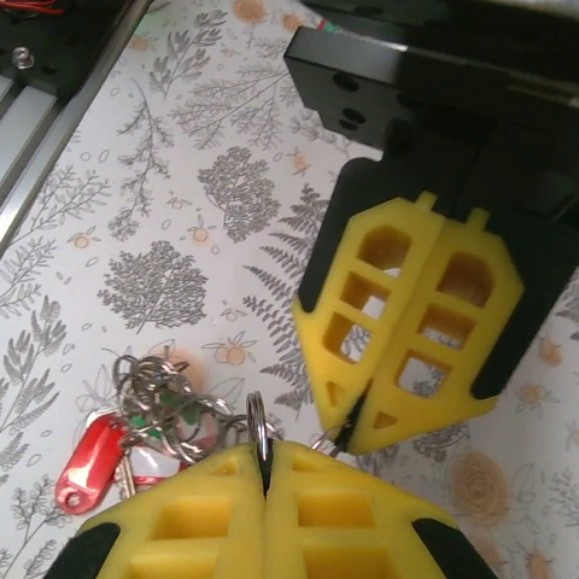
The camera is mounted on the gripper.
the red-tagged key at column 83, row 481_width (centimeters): 2
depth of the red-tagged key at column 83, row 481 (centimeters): 23
